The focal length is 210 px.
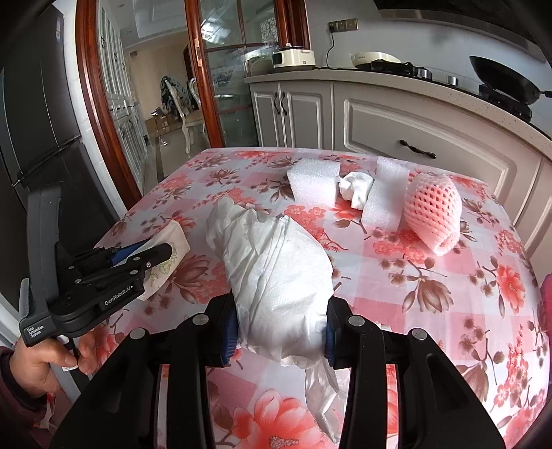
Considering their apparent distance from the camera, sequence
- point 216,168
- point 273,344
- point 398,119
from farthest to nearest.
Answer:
point 398,119 > point 216,168 > point 273,344

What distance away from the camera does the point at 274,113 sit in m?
1.08

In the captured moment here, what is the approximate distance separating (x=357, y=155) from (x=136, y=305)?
499 millimetres

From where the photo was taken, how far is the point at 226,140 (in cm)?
153.1

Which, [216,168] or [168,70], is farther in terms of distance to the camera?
[168,70]

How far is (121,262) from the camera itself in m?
0.18

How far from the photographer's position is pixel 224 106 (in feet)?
4.45

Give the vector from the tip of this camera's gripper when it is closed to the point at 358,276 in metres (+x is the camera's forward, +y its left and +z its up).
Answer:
(0.085, -0.087, -0.015)

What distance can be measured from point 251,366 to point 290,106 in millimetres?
1063

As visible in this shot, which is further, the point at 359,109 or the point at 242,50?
the point at 242,50

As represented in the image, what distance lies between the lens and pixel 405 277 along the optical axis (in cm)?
20.1

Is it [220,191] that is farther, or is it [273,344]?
[220,191]

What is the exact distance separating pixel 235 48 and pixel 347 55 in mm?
786

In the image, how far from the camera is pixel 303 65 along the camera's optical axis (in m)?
1.06

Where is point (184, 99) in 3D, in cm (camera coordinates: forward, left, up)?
(216.6, 118.6, 164.0)

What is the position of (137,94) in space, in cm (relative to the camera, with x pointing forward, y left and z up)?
(346.5, 332.0, 316.8)

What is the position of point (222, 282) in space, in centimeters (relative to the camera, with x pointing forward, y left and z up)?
(22.9, 6.3, -6.1)

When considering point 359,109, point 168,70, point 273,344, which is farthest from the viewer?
point 168,70

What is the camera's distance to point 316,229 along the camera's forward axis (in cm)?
27.6

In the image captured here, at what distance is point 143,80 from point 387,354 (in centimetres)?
583.5

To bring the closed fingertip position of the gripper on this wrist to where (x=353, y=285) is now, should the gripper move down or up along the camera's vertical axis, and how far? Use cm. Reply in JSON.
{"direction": "down", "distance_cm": 2.3}

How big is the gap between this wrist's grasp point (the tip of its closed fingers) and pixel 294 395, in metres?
0.10

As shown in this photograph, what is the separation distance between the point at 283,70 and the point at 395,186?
49.47 inches

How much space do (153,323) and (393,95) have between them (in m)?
0.74

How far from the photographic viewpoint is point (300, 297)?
83 mm

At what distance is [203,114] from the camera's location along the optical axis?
1.26 metres

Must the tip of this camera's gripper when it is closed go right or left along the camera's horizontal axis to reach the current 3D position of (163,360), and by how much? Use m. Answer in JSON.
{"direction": "left", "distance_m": 0.044}
